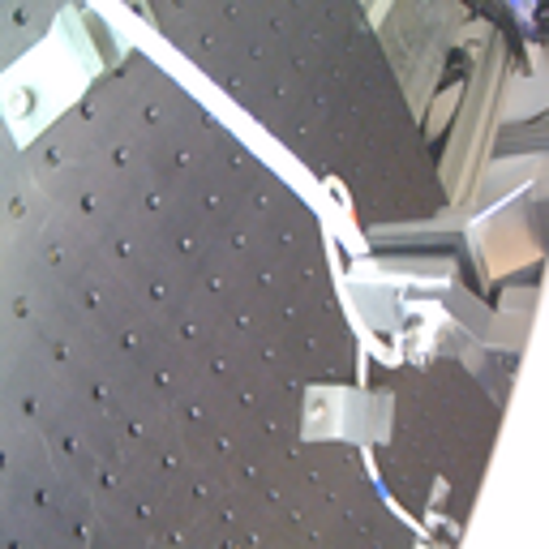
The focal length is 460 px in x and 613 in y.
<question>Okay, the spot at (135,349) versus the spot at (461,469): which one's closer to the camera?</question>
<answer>The spot at (135,349)</answer>
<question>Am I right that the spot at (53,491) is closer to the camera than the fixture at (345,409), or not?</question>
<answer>Yes</answer>
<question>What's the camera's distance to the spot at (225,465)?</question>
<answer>About 25.9 centimetres</answer>
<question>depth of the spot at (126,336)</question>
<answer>About 22.4 centimetres</answer>
